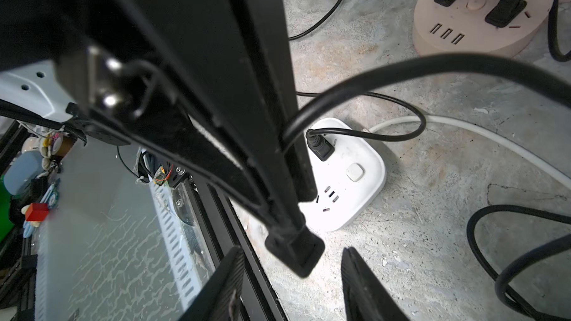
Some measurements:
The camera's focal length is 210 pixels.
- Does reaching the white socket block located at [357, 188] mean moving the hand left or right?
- Right
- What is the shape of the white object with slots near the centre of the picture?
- It has a broad, flat form with rounded corners.
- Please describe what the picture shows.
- The picture shows a black mechanical structure in the foreground above a worn grey surface, on which cables and electrical socket units are lying, with assorted clutter at the left.
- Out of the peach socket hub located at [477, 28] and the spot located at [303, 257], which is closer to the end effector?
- The spot located at [303, 257]
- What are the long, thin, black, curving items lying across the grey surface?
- Electrical cables.
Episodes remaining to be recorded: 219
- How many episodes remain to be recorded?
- 219 episodes.
